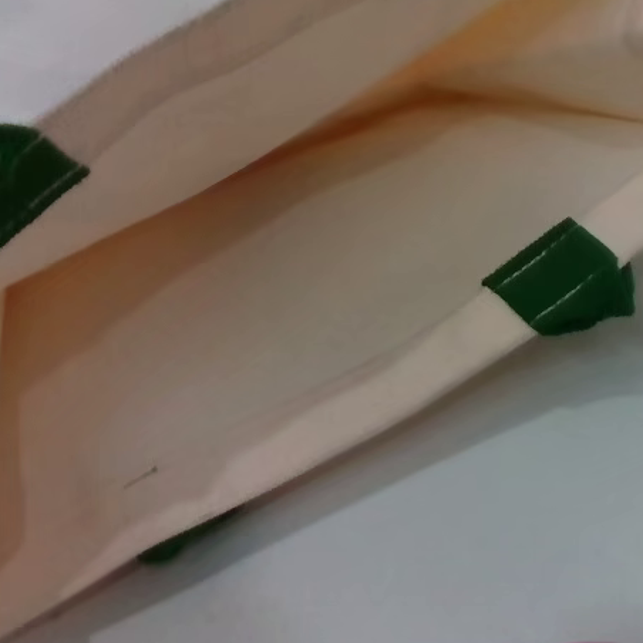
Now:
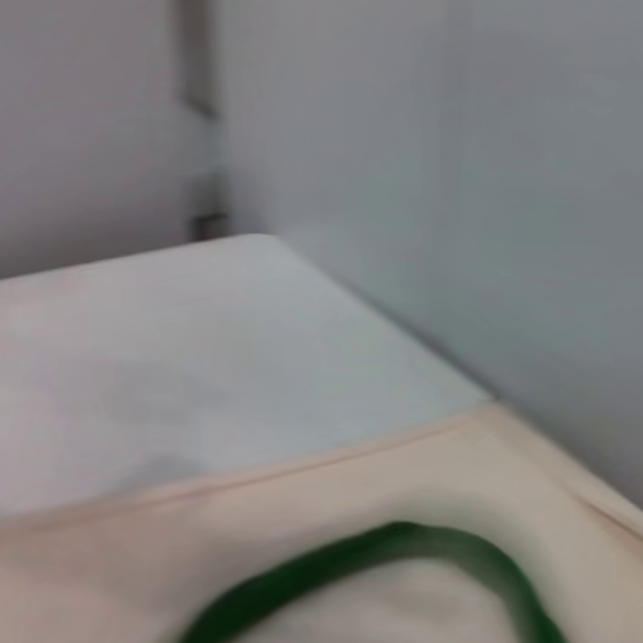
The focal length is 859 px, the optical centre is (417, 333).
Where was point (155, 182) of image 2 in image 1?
out of view
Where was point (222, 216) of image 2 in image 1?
out of view
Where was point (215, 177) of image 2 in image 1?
out of view
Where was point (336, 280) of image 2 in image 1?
out of view
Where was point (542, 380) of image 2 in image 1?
out of view
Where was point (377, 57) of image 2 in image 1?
out of view
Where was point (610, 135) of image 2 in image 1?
out of view
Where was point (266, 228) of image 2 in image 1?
out of view
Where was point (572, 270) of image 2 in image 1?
out of view
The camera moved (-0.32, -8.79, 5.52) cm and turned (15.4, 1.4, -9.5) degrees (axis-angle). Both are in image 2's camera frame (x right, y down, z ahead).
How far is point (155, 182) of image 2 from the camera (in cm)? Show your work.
Match in image 1: out of view, so can't triangulate
Estimated depth ≈ 82.5 cm
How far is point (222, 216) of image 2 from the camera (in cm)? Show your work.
Match in image 1: out of view, so can't triangulate
Estimated depth ≈ 88.4 cm
